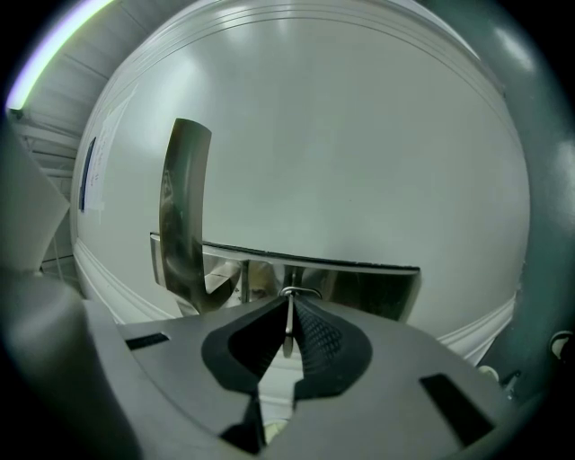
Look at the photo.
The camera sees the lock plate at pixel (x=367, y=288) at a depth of 0.11 m.
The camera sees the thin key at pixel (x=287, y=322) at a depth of 0.10 m.
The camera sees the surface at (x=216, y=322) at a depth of 0.06 m.
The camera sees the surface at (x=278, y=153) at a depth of 0.12 m.
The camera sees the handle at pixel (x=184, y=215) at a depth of 0.07 m.
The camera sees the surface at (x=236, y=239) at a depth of 0.12 m.
